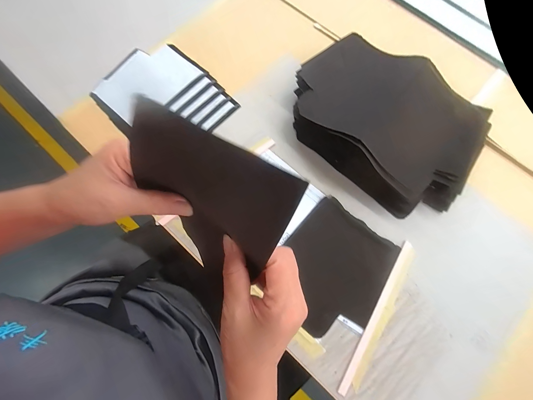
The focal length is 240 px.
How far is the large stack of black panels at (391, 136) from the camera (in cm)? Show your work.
Edges: (305, 61), (464, 187)
True size ≈ 30.8 cm
Size in the image = √((464 − 305)² + (187 − 61)²) = 203 px
Depth = focal length × true size / size in the image = 240 × 30.8 / 203 = 36.4 cm
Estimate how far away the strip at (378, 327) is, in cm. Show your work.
Edges: (411, 245), (342, 396)
True size ≈ 22.5 cm
Size in the image = √((411 − 342)² + (396 − 245)²) = 166 px
Depth = focal length × true size / size in the image = 240 × 22.5 / 166 = 32.5 cm
